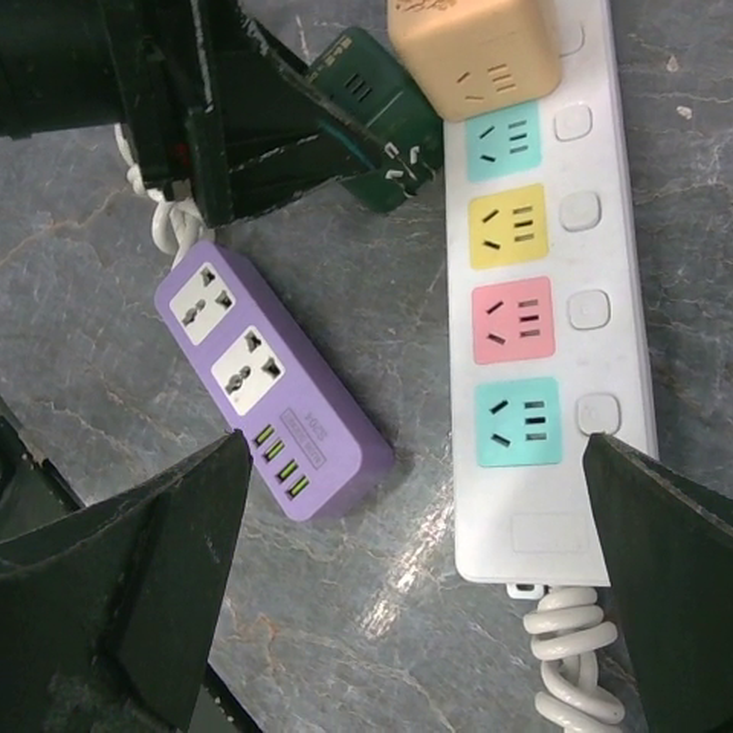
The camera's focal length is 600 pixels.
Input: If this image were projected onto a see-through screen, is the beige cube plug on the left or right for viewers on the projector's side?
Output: right
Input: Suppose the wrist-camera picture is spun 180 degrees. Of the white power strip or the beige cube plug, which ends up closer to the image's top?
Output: the white power strip
